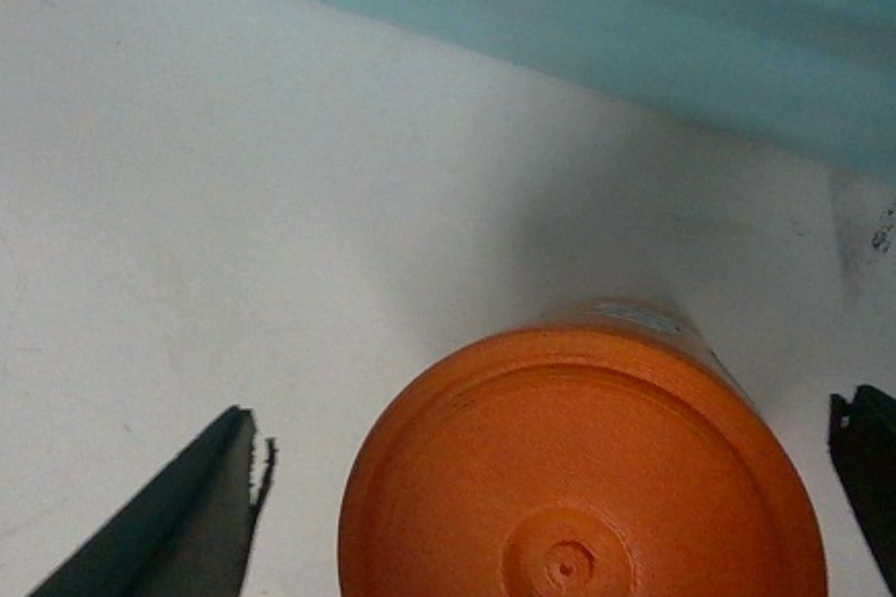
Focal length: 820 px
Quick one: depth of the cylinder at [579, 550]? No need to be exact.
77 millimeters
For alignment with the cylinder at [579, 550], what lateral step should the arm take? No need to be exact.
Right: 5 millimeters
